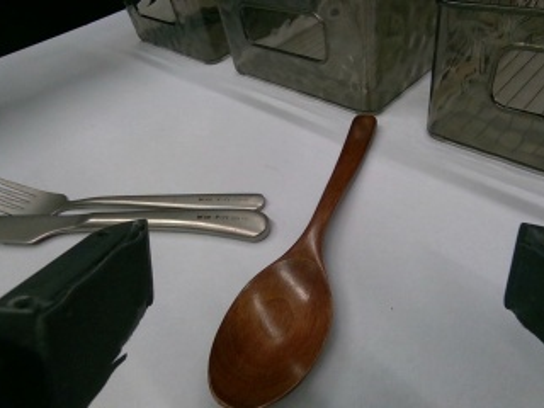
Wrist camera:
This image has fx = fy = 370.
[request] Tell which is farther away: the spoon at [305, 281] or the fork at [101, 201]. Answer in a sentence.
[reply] Comparing how far the spoon at [305, 281] and the fork at [101, 201] are from the camera, the farther is the fork.
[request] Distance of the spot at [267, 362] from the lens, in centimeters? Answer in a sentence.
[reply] In camera coordinates, the spot at [267, 362] has a depth of 13.5 centimeters.
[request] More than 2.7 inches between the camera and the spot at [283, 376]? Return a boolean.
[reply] True
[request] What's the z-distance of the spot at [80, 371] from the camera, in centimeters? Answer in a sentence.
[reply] The spot at [80, 371] appears at a camera distance of 6.3 centimeters.
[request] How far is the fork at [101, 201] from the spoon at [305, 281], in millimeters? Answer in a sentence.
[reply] The fork at [101, 201] and the spoon at [305, 281] sit about 145 millimeters from each other.
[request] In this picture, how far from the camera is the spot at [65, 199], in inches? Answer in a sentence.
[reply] From where the picture was taken, the spot at [65, 199] is about 9.5 inches away.
